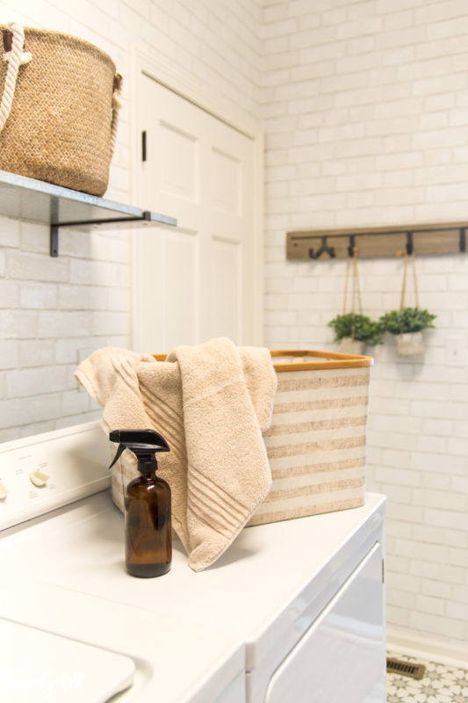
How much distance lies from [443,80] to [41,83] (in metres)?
1.88

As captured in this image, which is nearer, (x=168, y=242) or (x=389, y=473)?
(x=168, y=242)

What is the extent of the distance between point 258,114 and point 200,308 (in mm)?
1069

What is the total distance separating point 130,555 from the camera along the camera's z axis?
973 millimetres

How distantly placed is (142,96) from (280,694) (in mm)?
1858

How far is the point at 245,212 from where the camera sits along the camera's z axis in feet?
9.01

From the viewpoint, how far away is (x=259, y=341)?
113 inches

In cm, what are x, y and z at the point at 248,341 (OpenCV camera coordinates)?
(7, -5, 280)

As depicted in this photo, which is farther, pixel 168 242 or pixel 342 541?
pixel 168 242

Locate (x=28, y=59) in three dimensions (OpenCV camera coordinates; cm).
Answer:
(-41, -59, 119)

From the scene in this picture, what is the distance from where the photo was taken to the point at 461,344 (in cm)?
250

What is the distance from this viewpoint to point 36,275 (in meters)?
1.63

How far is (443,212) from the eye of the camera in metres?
2.51

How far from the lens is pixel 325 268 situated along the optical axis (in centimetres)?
275

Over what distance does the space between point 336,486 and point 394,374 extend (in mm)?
1458

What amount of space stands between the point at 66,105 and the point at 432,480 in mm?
2082

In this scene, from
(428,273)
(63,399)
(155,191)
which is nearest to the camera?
(63,399)

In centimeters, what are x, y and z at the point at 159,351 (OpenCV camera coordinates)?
(-27, 0, 215)

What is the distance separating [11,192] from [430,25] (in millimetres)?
2078

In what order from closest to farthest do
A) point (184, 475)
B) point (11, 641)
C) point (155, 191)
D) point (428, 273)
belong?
1. point (11, 641)
2. point (184, 475)
3. point (155, 191)
4. point (428, 273)

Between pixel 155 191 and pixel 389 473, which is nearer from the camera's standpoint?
pixel 155 191

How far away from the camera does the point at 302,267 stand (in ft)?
9.21

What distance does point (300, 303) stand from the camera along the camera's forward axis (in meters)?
2.81
